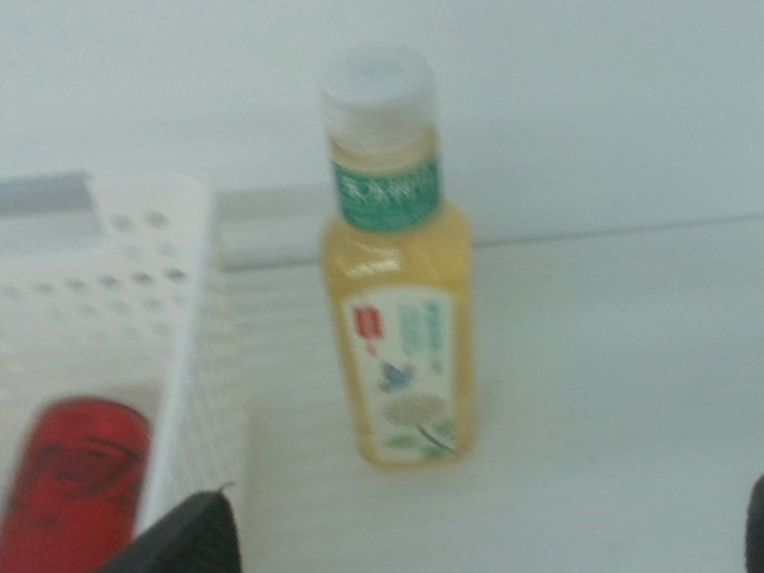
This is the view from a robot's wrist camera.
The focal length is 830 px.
The red can seen at (x=63, y=515) sits, compared with the tea bottle seen at (x=399, y=314), to the left in the photo.
Looking at the image, the tea bottle seen at (x=399, y=314) is positioned relative to the red can seen at (x=63, y=515) in this vertical direction: up.
Increasing the gripper's distance from the dustbin seen at (x=155, y=258) requires a lateral move to the right.
Considering only the image's vertical axis, the way the red can seen at (x=63, y=515) lies from the dustbin seen at (x=155, y=258) is down.
